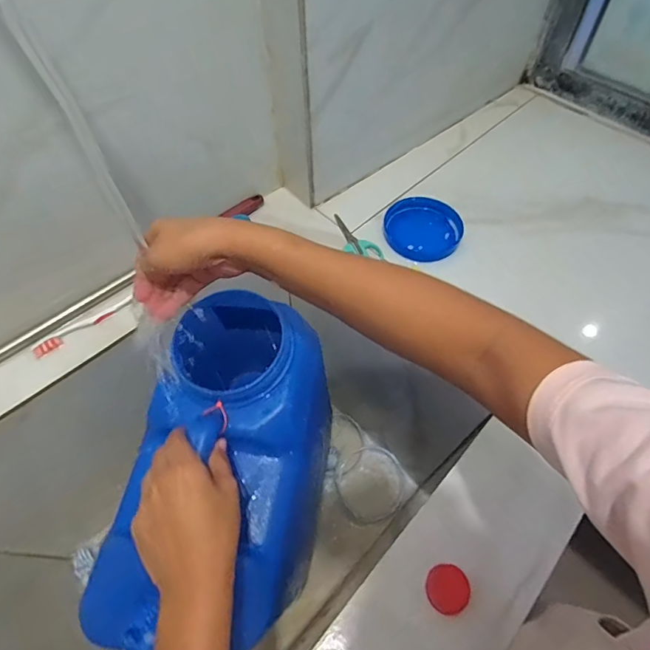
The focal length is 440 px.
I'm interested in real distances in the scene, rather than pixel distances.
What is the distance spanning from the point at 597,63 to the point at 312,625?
1140 millimetres

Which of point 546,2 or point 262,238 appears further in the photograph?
point 546,2

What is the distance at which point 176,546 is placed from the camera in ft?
1.155

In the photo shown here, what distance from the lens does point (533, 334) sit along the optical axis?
312 mm

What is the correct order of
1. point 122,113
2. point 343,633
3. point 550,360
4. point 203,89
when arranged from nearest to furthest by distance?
point 550,360 → point 343,633 → point 122,113 → point 203,89

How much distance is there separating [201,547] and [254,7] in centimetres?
57.5

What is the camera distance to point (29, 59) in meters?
0.412

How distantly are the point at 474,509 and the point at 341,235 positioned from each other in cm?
41.1

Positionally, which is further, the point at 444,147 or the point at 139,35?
the point at 444,147

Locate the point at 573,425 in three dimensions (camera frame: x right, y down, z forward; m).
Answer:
(0.138, 0.054, 0.243)

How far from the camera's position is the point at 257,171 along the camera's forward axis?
67.7 centimetres

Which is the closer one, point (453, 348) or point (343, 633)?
point (453, 348)

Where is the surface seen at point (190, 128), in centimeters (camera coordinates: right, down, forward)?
(-17.5, -26.1, 56.8)

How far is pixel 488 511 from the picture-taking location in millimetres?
485

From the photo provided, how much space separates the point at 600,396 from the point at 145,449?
428 mm

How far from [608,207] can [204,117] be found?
70.7cm

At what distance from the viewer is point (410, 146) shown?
78.0cm

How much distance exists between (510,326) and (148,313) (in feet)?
1.057

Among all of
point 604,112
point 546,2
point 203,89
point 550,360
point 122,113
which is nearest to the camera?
point 550,360

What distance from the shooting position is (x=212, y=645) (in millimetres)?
325

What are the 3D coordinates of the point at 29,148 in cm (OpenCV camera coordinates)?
(-30.2, -18.5, 46.1)

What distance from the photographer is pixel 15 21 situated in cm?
38.9

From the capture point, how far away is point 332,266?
33.9 cm
